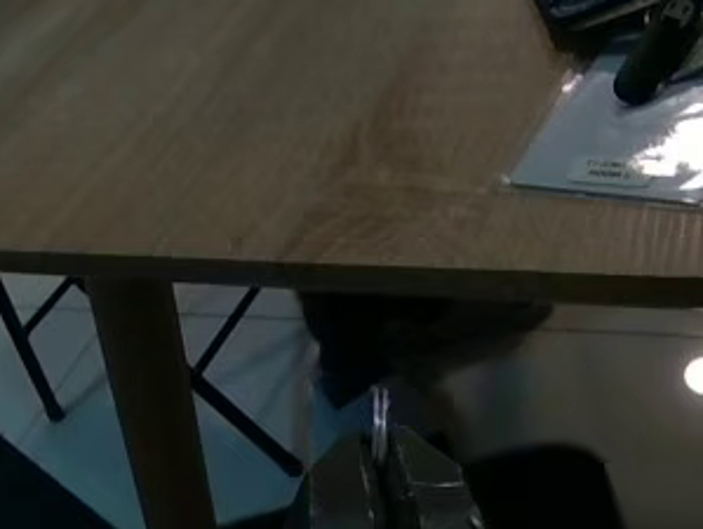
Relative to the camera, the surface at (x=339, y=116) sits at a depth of 31.6cm.
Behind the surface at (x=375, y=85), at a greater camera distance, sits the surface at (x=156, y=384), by 23.5cm.
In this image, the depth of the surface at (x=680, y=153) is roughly 25.2cm.
